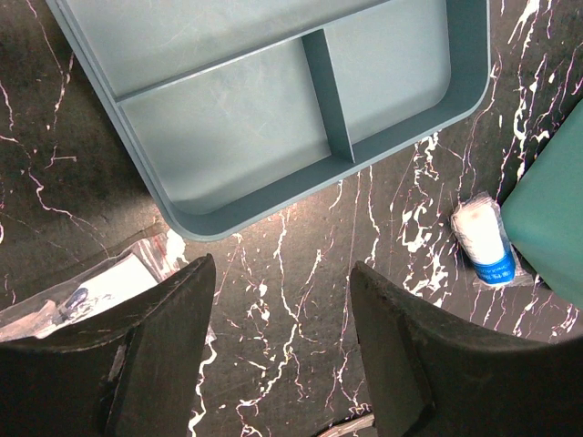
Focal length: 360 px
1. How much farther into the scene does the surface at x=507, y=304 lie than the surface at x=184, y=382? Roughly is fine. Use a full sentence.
How much farther the surface at x=507, y=304 is than the surface at x=184, y=382 from the camera: 277 mm.
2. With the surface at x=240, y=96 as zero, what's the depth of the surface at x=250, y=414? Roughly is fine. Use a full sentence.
Taking the surface at x=240, y=96 as the reference, the surface at x=250, y=414 is farther away by 92 mm.
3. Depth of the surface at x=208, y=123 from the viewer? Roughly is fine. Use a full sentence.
The distance between the lens and the surface at x=208, y=123 is 189 mm.
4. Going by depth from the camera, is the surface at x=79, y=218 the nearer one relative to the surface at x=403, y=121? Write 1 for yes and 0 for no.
1
